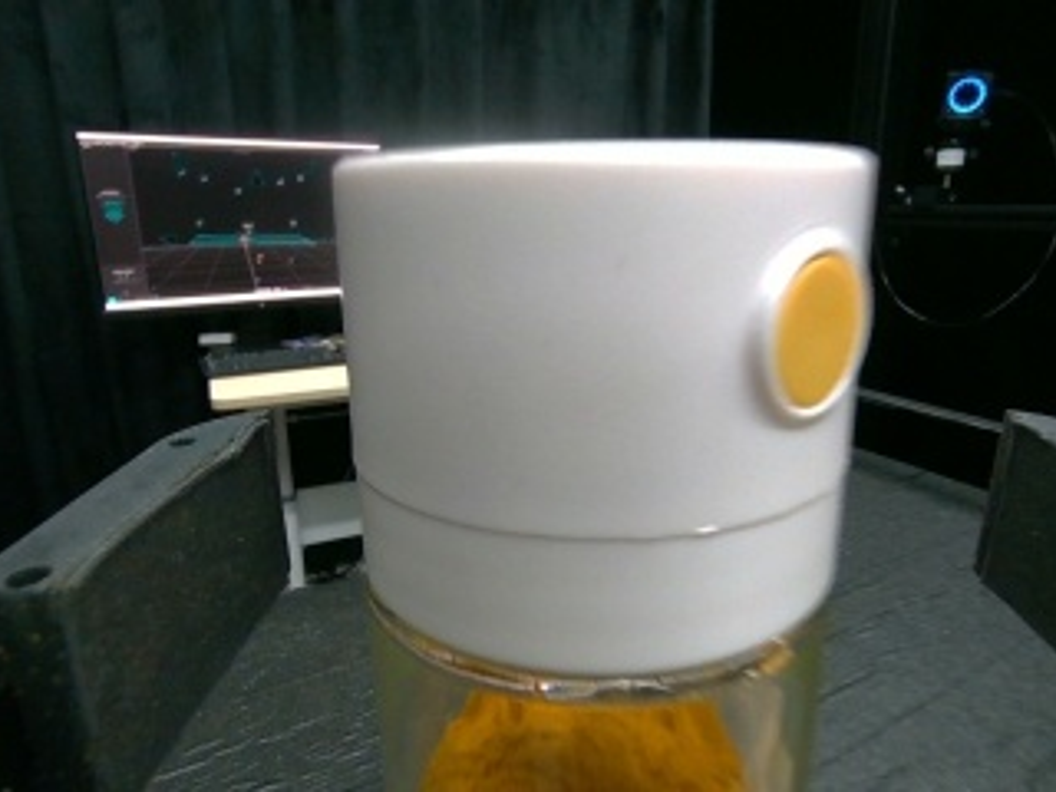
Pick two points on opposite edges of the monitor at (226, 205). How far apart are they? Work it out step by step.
Physical span ≈ 40.2 cm
Opposite edges: (226, 140), (226, 305)
Span in the image = 305 - 140 = 165 px
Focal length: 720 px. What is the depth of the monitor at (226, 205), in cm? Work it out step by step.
Depth = focal length * physical span / span in the image = 720 * 40.2 / 165 = 175.4 cm
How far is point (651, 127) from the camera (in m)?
2.419
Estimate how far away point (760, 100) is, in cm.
148.6
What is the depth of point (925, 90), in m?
1.288
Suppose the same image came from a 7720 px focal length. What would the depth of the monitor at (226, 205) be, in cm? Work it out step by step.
Depth = focal length * physical span / span in the image = 7720 * 40.2 / 165 = 1880.9 cm
